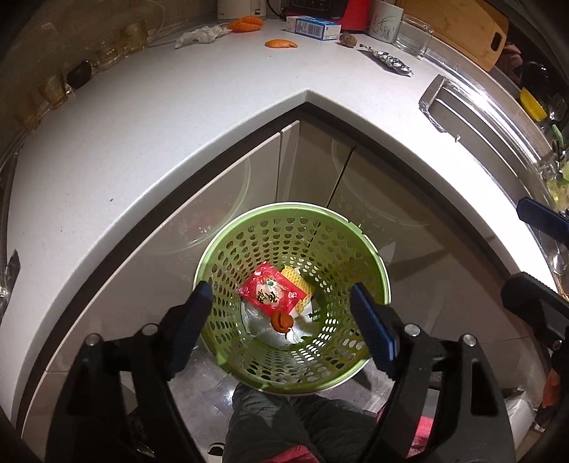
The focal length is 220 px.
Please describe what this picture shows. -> The picture shows a kitchen corner viewed from above, with a perforated basket holding a few discarded items on the floor beneath a pale countertop, and dark gripper fingers at the edges of the view.
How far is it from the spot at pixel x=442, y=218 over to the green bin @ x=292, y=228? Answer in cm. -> approximately 23.4 centimeters
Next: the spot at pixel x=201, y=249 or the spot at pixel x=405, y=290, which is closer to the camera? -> the spot at pixel x=201, y=249
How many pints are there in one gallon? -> Eight pints
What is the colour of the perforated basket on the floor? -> Light green
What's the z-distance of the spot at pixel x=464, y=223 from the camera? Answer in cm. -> approximately 17.9 centimeters
